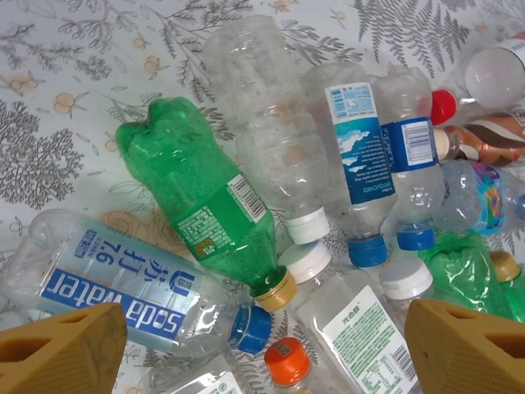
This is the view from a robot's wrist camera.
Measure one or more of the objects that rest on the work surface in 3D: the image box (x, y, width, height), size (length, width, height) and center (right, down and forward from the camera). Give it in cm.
- green plastic bottle: [116, 98, 180, 214], [15.7, 5.6, 6.2], [-3.6, 1.2, 22.7] cm

